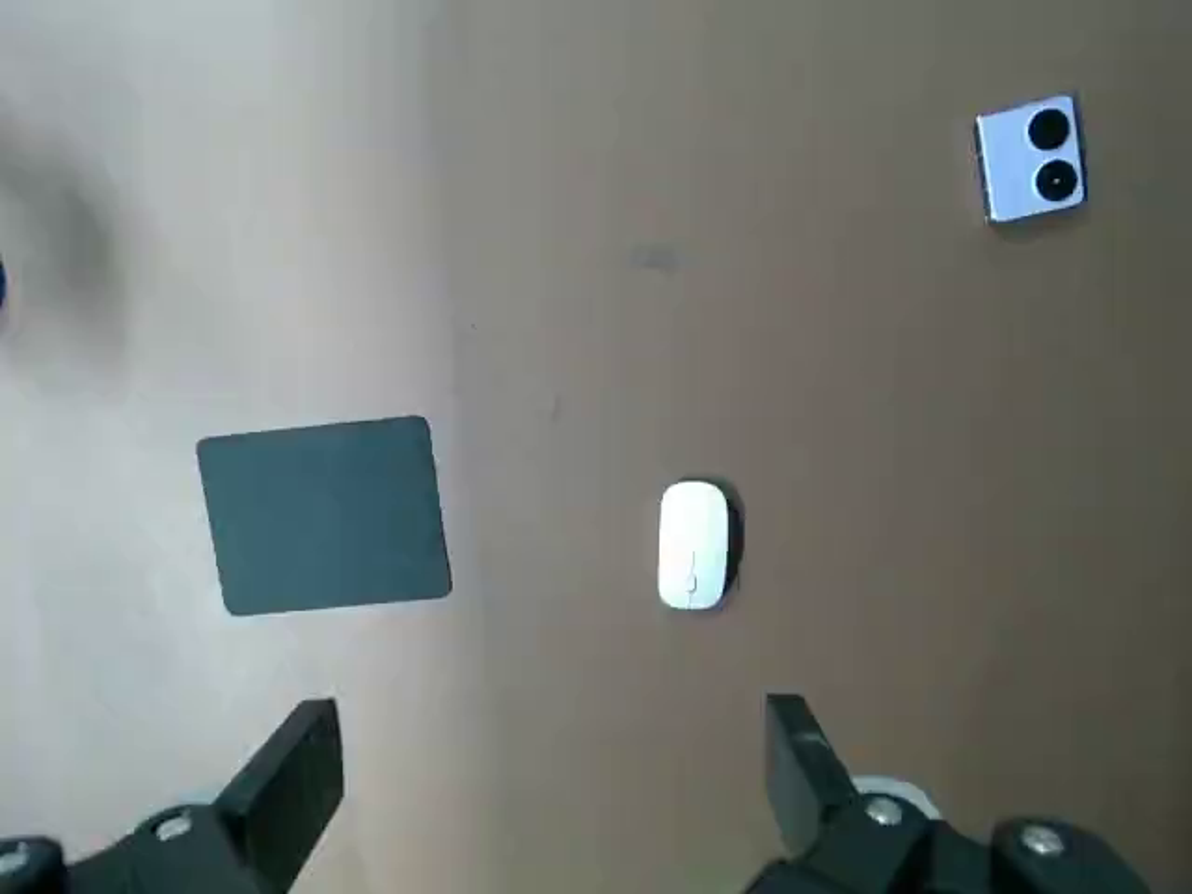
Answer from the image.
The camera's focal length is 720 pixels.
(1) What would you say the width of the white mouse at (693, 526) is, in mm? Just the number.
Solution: 58
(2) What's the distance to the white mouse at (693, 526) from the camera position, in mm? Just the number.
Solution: 607
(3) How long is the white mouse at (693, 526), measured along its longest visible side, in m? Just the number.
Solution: 0.110
